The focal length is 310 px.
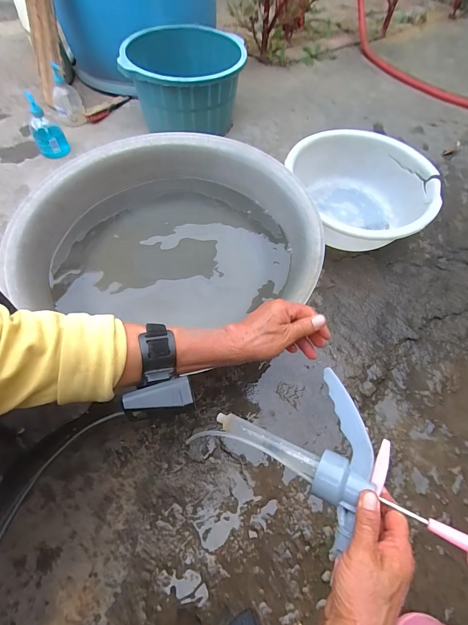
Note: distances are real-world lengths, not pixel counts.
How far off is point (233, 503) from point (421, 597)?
12.36 inches

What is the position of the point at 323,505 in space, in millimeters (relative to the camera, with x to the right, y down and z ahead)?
(150, 323, 533)

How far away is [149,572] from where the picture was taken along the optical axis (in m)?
0.482

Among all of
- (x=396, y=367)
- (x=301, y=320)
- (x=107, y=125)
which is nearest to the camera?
(x=301, y=320)

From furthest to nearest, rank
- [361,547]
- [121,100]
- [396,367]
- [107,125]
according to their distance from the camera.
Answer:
[121,100]
[107,125]
[396,367]
[361,547]

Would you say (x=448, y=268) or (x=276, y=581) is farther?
(x=448, y=268)

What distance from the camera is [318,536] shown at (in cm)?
51.2

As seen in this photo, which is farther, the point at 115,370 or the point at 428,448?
the point at 428,448

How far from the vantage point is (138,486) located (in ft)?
1.753

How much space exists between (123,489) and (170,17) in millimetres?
1484

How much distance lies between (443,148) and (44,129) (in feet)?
4.241

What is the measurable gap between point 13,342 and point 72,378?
5.9 centimetres

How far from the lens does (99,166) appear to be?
2.272 ft

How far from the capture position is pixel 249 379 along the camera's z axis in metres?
0.624

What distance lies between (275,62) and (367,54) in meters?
0.460

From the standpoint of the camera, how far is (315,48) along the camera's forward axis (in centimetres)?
157.5

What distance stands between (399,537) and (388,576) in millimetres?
39

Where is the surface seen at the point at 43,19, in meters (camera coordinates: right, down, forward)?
(-0.555, -0.853, 0.886)

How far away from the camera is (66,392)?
0.994 feet

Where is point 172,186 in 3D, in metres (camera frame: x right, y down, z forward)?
(-0.153, -0.315, 0.773)

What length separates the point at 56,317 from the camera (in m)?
0.300

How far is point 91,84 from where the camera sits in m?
1.150

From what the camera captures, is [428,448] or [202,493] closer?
[202,493]
